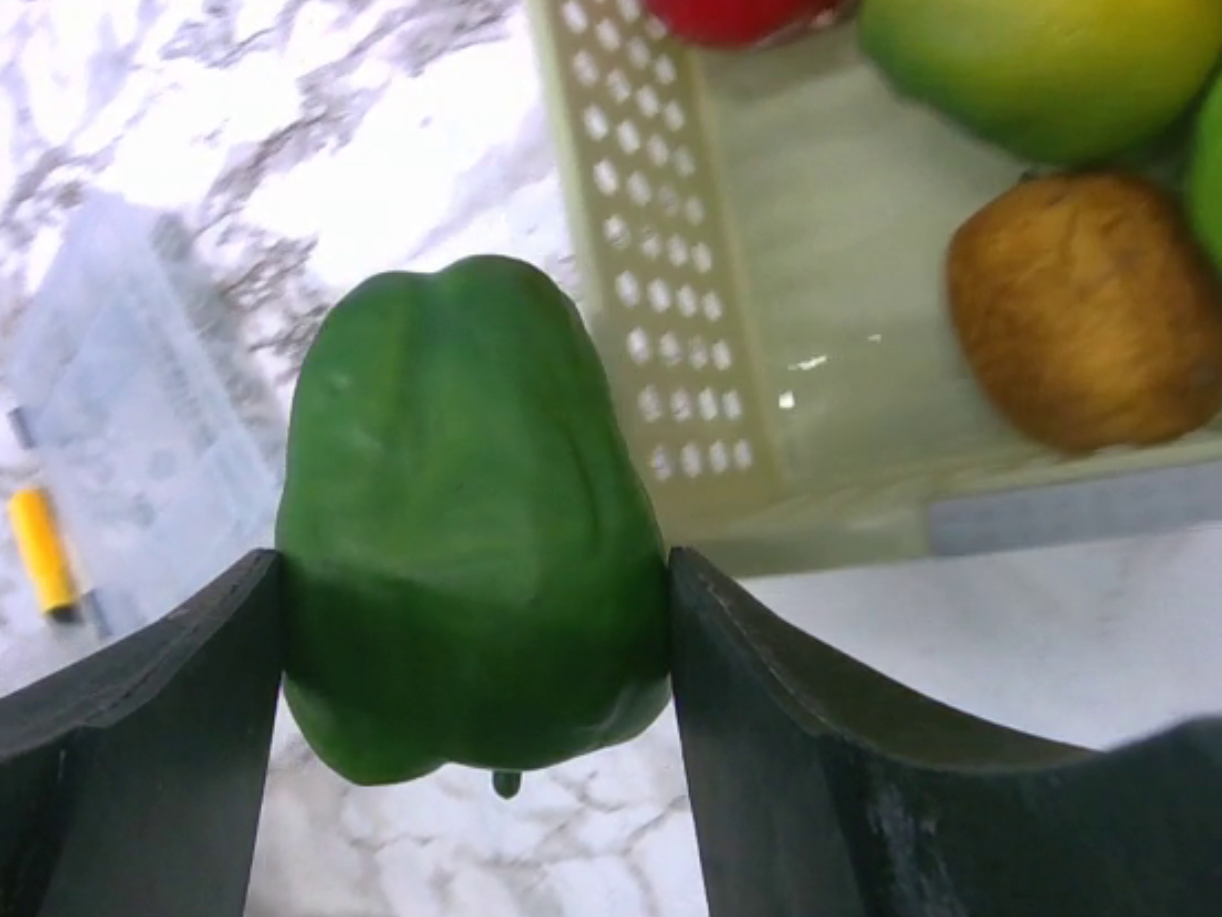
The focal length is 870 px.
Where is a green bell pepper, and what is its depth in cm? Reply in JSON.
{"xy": [472, 519], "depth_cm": 13.1}
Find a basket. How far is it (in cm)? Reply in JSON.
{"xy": [658, 295], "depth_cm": 22.1}
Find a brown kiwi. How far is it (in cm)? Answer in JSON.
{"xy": [1088, 306], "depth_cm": 18.2}
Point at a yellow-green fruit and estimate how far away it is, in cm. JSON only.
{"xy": [1046, 32], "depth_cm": 16.4}
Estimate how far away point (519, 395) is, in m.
0.14
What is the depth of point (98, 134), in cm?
48.8
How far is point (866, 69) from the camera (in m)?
0.25
